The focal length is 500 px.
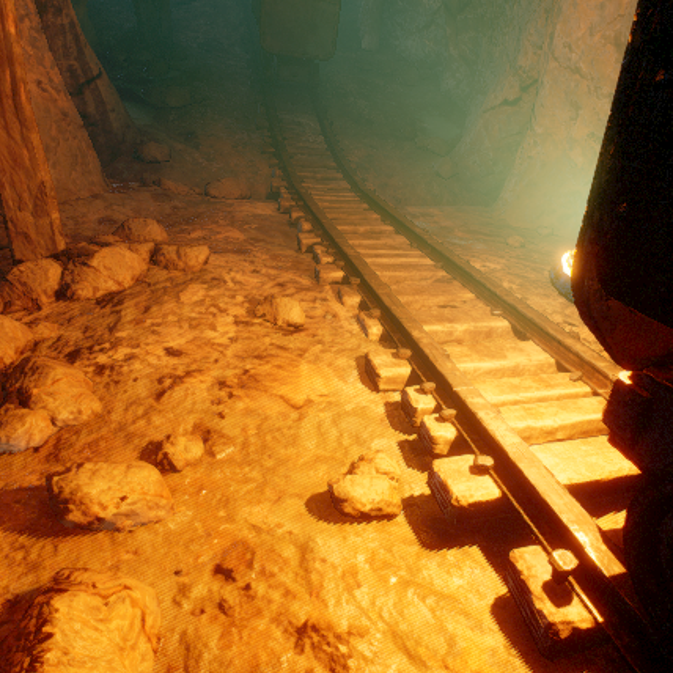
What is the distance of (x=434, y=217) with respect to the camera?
538 cm

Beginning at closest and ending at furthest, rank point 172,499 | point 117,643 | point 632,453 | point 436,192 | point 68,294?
point 117,643 < point 632,453 < point 172,499 < point 68,294 < point 436,192

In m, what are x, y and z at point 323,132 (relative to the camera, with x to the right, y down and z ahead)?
(-0.15, -2.85, 7.12)

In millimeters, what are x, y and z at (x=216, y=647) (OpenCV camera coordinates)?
(-265, 701, 1171)

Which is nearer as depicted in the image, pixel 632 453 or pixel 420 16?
pixel 632 453

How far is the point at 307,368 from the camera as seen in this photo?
2.28 metres

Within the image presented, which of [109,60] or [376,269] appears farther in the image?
[109,60]

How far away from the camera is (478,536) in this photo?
1.55m

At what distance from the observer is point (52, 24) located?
15.6 ft

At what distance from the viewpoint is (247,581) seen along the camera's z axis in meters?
1.33

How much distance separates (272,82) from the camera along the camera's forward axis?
7.57 metres

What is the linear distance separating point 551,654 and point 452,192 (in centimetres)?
613

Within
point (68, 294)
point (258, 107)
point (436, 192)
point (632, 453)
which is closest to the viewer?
point (632, 453)

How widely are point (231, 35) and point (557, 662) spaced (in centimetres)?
1068

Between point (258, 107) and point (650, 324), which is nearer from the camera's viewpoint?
point (650, 324)

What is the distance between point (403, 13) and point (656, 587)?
1155 cm

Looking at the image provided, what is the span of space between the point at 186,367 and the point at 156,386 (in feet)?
0.50

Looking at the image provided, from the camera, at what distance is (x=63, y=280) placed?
8.66 feet

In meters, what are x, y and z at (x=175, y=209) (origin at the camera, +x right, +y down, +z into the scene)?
(-1.43, -1.14, 4.75)

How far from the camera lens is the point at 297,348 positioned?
2.40 metres

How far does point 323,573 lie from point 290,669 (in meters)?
0.28

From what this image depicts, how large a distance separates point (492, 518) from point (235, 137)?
20.7ft

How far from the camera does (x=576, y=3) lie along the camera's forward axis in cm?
483
